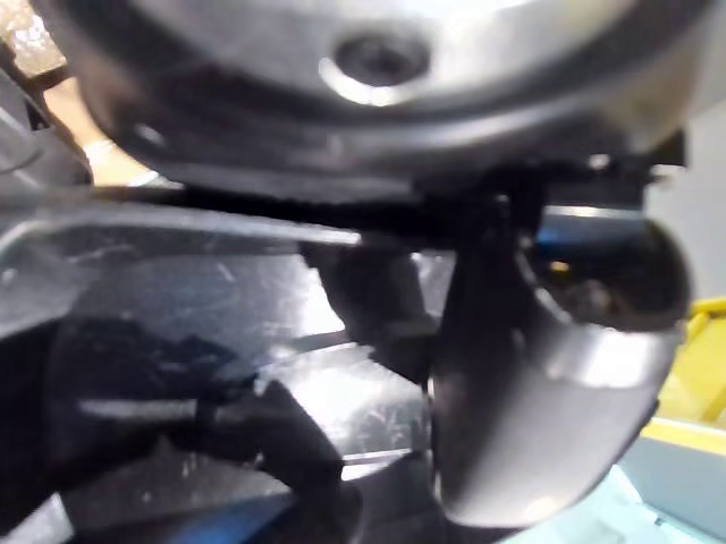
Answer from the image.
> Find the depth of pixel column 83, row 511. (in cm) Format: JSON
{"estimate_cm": 15.2}
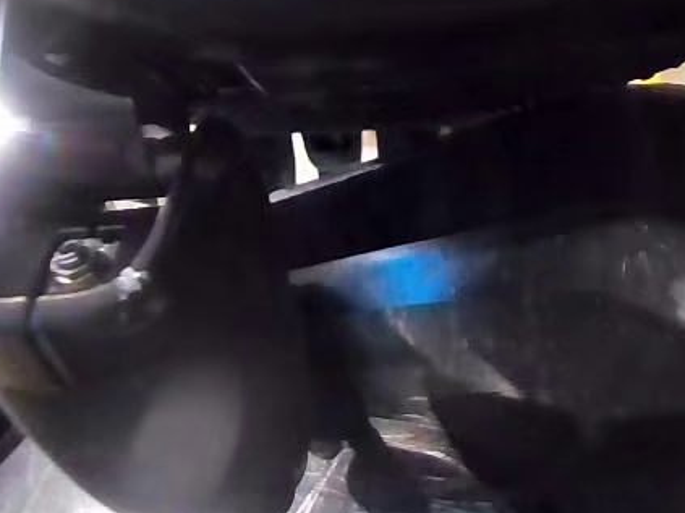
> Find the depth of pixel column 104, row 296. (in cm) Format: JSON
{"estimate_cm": 5.5}
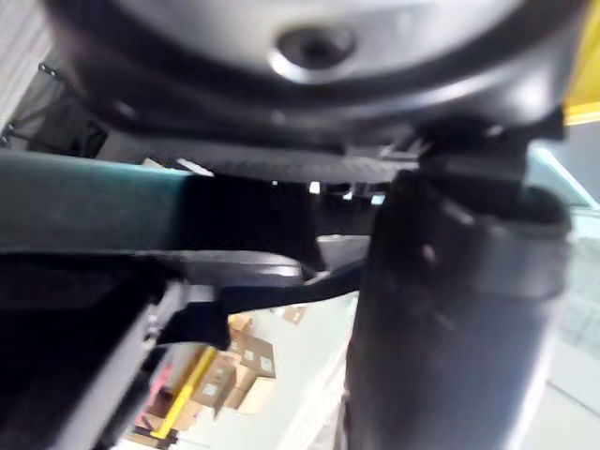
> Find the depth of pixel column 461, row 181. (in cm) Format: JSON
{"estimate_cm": 5.2}
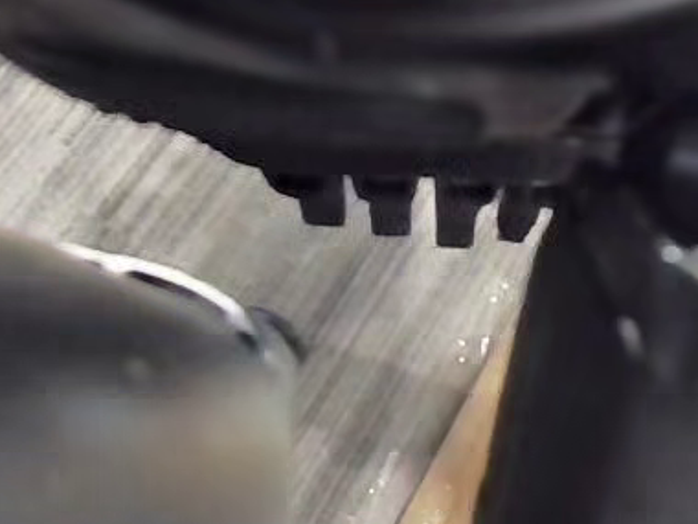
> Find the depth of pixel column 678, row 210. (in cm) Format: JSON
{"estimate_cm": 4.8}
